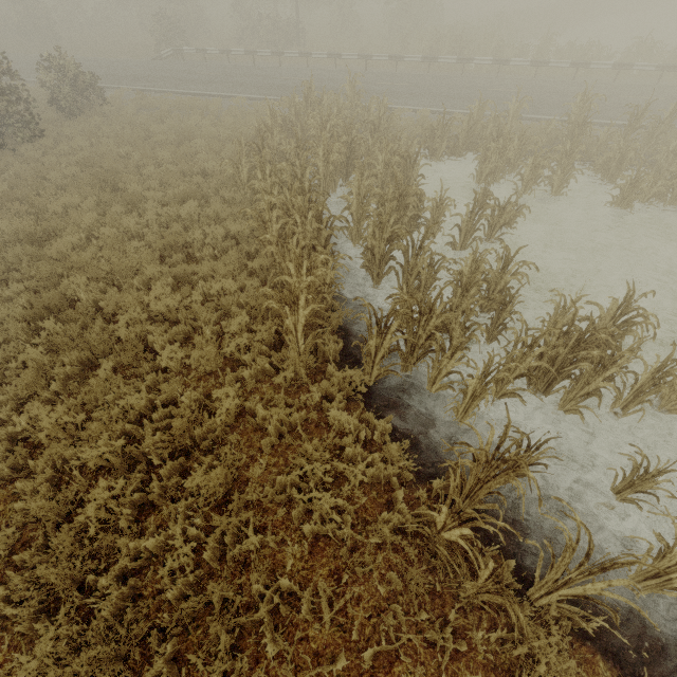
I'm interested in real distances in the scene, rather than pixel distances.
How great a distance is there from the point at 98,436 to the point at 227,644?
10.9 feet

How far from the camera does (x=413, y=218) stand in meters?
8.87

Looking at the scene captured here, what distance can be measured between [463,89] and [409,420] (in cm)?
1903

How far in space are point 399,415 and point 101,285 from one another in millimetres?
6825

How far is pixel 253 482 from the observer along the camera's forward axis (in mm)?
4781

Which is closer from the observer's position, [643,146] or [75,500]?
[75,500]

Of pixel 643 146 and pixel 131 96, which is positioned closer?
pixel 643 146

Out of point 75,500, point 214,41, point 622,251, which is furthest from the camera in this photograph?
point 214,41

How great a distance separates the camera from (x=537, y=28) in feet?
98.6

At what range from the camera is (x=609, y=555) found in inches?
167

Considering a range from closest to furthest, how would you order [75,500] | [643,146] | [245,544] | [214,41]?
[245,544]
[75,500]
[643,146]
[214,41]

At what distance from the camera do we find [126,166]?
12.3 meters

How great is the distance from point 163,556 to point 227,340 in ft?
10.5

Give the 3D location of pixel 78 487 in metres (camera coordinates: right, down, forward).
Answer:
(-3.57, 2.04, 4.66)

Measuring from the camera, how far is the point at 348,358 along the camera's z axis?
628cm

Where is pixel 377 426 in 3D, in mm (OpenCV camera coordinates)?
(590, 1351, 5176)

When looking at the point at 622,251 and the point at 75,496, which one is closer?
the point at 75,496

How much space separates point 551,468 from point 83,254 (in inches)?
402

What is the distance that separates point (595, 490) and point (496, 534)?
1.75 metres

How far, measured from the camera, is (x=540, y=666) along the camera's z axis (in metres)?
3.06

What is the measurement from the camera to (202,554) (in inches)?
166
